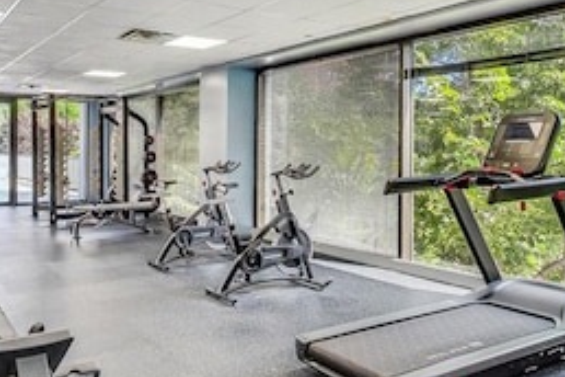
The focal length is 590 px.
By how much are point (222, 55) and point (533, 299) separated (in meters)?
5.28

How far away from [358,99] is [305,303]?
3.13m

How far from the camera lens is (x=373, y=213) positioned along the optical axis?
7.33m

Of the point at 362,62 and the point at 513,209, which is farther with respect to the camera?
the point at 362,62

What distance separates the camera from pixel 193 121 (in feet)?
35.8

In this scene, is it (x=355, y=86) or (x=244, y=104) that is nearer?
(x=355, y=86)

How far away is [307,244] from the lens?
6.12m

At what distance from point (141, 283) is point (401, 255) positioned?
2.98 meters

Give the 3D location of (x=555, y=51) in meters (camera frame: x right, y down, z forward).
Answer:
(2.31, -1.16, 5.53)

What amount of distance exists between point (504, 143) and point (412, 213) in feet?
8.95

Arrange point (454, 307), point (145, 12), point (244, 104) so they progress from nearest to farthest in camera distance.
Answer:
point (454, 307) → point (145, 12) → point (244, 104)

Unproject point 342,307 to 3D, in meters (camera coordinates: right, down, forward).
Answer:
(0.50, 1.08, 5.27)

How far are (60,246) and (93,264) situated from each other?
1427 millimetres

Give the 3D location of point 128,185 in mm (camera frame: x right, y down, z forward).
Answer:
(-3080, -46, 11209)

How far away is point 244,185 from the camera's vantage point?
9.09m

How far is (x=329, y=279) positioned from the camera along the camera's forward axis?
6376 millimetres

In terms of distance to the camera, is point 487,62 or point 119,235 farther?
point 119,235

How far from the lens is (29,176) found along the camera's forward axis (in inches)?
526

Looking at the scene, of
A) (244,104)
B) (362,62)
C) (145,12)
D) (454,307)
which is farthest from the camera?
(244,104)

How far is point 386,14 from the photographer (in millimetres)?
5953

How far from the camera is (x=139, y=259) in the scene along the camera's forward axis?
285 inches

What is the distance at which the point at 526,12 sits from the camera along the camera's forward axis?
18.7 feet

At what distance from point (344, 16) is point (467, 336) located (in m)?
3.46
